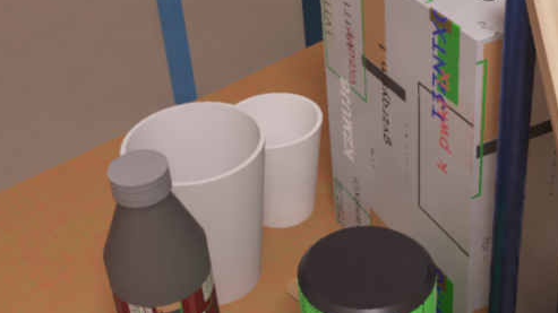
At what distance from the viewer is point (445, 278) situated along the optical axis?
19.72 inches

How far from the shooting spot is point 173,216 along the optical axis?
0.436m

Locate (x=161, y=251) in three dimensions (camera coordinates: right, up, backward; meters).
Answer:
(-0.058, -0.046, -0.434)

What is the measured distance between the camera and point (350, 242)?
1.440 ft

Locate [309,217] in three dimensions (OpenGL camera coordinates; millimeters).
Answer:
(22, -44, -648)

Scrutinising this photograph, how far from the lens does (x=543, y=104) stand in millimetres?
431

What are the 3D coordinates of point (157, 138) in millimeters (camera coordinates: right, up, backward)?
(-79, 12, -578)

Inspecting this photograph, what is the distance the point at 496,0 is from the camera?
1.378ft

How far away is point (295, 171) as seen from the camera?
60.7cm

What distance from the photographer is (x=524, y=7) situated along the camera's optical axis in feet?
1.169

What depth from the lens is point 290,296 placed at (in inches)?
23.00

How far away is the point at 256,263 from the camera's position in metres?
0.584
